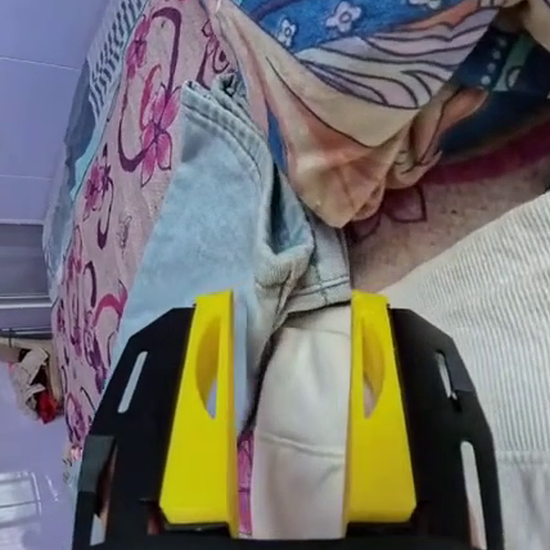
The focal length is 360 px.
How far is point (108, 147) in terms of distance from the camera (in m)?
0.595

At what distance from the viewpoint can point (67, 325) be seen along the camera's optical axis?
0.938m

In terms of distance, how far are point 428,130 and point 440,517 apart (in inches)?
4.68

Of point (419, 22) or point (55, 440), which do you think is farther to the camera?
point (55, 440)

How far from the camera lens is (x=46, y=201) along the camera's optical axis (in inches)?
55.17

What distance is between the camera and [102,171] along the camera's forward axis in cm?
63.5

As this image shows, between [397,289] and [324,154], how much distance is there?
68mm

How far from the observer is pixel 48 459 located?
2.143 m

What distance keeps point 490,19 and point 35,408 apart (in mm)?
2867

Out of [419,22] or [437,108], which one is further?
[437,108]

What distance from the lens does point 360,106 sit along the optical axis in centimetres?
9.9

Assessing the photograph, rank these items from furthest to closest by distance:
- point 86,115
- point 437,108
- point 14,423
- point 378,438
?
point 14,423 → point 86,115 → point 437,108 → point 378,438

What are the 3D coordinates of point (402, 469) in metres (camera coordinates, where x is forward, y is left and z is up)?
(0.063, -0.025, -0.038)

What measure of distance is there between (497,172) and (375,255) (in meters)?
0.070

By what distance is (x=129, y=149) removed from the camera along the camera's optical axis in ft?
1.608

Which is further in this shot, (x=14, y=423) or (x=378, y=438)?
(x=14, y=423)

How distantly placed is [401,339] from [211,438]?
0.057 metres

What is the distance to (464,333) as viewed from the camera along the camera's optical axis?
0.117m

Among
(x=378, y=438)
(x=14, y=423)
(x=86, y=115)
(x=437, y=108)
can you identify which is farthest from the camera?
(x=14, y=423)

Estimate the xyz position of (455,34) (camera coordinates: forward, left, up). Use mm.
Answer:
(78, -47, 65)

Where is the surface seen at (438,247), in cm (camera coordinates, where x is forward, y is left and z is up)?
(15.0, -7.2, 1.3)

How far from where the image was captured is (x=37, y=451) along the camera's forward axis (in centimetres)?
213.7

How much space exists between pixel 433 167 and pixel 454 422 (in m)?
0.114
